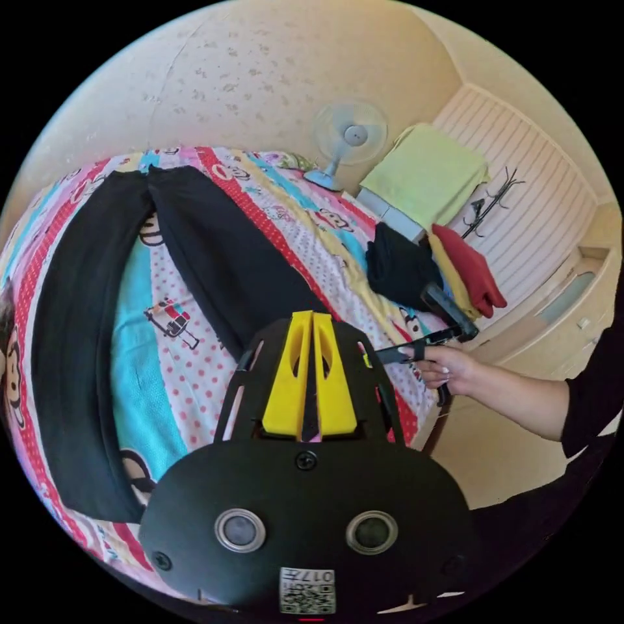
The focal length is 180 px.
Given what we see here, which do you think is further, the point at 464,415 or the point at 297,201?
the point at 464,415

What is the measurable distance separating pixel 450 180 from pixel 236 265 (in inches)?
91.01

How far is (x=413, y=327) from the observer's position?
1.788 feet

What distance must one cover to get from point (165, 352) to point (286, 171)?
4.385 ft

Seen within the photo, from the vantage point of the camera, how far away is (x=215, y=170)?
2.181 feet

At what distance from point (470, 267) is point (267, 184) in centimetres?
99.5

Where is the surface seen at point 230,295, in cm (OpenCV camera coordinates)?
(-16.2, -4.6, 33.2)

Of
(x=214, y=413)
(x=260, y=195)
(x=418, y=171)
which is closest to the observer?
(x=214, y=413)

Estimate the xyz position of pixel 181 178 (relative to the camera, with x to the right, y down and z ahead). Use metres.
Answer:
(-0.532, -0.564, 0.485)

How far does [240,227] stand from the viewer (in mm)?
451

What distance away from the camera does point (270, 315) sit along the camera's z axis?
1.138ft

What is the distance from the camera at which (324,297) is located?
46.0 cm

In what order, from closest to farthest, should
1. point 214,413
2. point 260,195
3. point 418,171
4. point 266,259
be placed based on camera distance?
point 214,413 < point 266,259 < point 260,195 < point 418,171

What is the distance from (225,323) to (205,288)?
0.287 ft

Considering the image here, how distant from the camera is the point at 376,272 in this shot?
57.4 centimetres

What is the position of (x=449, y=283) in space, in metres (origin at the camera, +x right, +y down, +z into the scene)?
(0.535, -0.139, 0.602)

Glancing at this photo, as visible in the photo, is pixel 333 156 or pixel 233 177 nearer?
pixel 233 177

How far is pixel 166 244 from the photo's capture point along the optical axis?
329 mm

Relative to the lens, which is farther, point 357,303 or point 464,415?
point 464,415

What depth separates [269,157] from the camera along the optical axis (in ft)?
3.31

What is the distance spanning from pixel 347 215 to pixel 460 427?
1.86 metres

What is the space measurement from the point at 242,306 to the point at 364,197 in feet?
7.56

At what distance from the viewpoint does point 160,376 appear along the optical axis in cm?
20.6
